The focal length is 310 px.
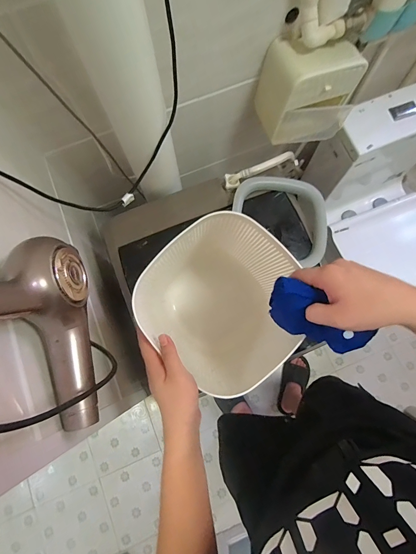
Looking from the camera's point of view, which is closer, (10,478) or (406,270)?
(10,478)

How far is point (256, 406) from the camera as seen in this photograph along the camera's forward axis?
1412 mm

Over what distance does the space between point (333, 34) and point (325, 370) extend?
1283 mm

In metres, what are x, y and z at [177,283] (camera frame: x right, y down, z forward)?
(-0.067, 0.015, 0.675)

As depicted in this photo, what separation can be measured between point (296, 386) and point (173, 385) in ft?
3.618

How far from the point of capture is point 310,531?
0.283 metres

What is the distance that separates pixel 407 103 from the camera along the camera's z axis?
0.909m

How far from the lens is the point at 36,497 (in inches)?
52.17

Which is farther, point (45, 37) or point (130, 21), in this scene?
point (45, 37)

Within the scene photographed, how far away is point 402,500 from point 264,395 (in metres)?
1.215

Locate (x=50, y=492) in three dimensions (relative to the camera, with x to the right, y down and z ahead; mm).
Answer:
(-689, 946, 1338)

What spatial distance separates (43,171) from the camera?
0.690 meters

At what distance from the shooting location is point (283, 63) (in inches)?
27.83

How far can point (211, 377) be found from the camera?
0.486 metres

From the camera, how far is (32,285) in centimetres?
32.0

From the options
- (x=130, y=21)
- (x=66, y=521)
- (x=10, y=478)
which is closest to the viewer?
(x=10, y=478)

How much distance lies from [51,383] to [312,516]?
328 millimetres

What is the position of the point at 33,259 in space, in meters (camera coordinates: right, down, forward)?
(-0.204, -0.021, 0.357)

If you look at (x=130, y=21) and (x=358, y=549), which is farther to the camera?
(x=130, y=21)

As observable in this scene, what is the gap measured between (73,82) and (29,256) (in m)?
0.437

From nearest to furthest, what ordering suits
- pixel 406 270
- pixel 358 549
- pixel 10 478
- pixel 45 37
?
pixel 358 549 < pixel 10 478 < pixel 45 37 < pixel 406 270

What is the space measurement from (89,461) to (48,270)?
4.439 ft

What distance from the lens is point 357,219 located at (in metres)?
1.168
